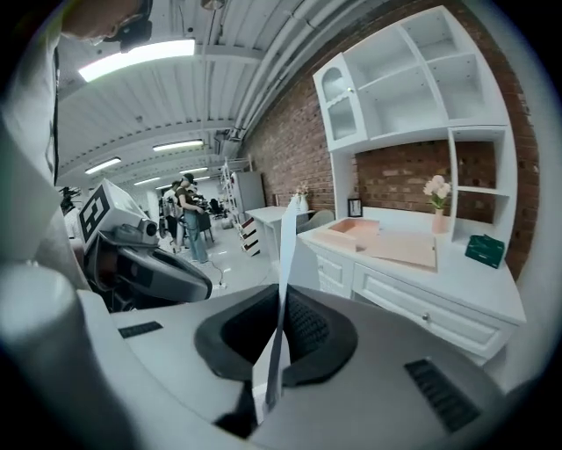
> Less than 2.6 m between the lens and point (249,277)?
yes
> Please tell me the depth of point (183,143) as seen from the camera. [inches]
About 97.4 in from the camera.
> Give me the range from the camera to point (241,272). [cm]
About 176.8 cm.
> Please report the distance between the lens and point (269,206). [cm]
Its depth is about 256.1 cm.
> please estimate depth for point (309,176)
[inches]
60.7 in.
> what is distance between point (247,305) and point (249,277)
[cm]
Just about 177.7 cm.
